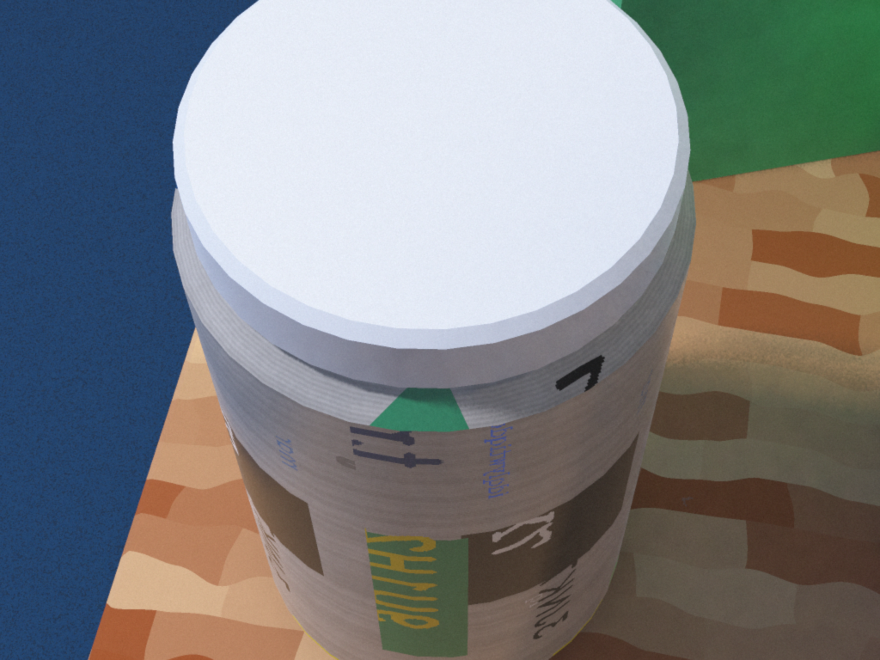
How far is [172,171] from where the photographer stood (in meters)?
1.221

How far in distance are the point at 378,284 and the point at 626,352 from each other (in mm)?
41

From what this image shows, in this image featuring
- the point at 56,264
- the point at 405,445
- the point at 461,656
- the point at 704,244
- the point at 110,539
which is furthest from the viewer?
the point at 56,264

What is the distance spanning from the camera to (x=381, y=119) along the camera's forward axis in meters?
0.212

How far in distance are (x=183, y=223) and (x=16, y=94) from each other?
1118 millimetres

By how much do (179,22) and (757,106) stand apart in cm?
102.4

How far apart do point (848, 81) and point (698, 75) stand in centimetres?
4.5

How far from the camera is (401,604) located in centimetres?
26.8

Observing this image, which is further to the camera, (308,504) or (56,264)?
(56,264)

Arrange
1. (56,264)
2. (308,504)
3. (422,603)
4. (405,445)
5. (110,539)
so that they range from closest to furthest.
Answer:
(405,445) < (308,504) < (422,603) < (110,539) < (56,264)

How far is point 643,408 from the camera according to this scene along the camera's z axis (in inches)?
9.48

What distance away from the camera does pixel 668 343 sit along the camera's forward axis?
23.5cm

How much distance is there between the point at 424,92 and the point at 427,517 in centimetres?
7.0

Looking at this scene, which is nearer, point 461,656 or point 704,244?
point 461,656

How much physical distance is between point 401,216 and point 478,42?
3.6cm

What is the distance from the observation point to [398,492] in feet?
0.738

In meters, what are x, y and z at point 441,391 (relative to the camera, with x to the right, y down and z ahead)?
(0.000, 0.009, 0.205)

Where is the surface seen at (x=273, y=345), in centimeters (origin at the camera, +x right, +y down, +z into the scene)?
(-2.5, 0.2, 20.9)

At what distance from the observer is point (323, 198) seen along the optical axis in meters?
0.204

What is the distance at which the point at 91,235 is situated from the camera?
3.890 feet

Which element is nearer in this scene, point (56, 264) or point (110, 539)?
point (110, 539)

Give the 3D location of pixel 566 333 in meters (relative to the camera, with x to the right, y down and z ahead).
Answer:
(0.018, 0.000, 0.199)

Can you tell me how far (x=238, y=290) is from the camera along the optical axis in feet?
0.658
